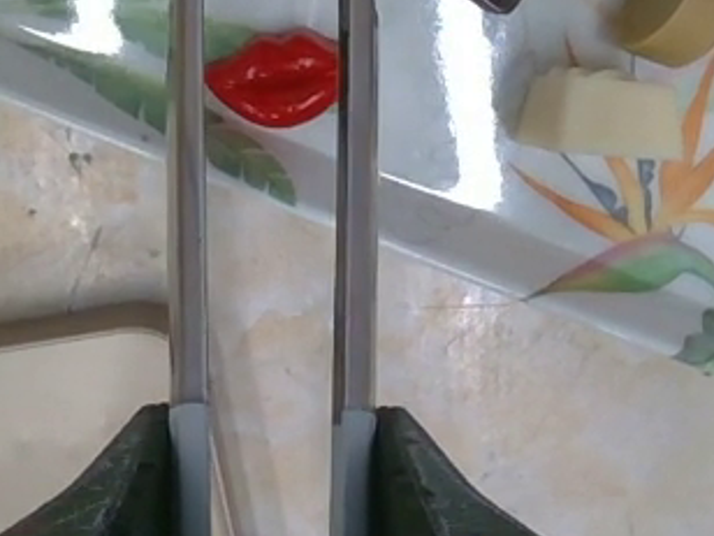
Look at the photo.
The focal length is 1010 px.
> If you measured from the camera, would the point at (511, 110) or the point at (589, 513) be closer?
point at (511, 110)
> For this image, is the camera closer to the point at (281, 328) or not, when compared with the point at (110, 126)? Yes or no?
no
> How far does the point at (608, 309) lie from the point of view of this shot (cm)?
22.8
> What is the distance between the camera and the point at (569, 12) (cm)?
21.7
